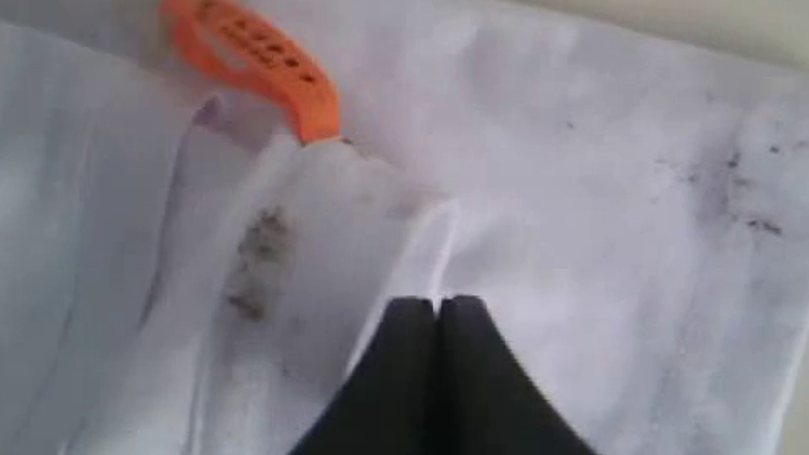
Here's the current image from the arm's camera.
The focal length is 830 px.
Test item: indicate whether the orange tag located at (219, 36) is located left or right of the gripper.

left

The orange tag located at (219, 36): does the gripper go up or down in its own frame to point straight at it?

up

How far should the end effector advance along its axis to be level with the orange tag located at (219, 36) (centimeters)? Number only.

7.0

